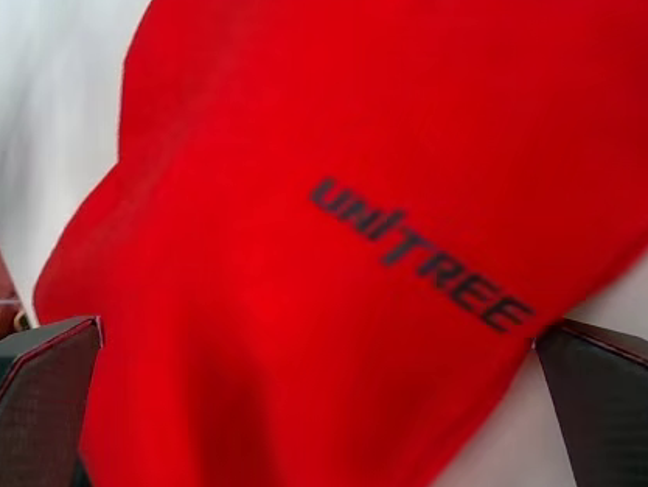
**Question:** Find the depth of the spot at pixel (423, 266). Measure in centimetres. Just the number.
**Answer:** 10.4

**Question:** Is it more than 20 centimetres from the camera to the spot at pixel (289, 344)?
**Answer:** no

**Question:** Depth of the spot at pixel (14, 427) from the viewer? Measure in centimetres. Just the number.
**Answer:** 6.6

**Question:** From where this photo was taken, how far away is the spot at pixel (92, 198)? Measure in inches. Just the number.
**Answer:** 7.9

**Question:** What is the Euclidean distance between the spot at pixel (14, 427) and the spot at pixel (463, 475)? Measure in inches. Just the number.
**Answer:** 2.8

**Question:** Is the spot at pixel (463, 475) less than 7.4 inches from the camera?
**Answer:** yes

